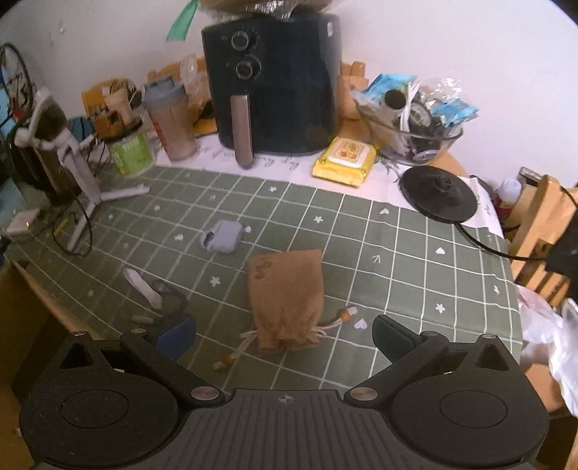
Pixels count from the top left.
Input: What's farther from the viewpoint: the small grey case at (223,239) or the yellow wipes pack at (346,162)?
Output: Looks like the yellow wipes pack.
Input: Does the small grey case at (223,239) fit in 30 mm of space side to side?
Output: no
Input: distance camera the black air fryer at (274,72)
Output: I'd estimate 383 mm.
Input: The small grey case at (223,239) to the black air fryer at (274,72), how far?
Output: Estimated: 290 mm.
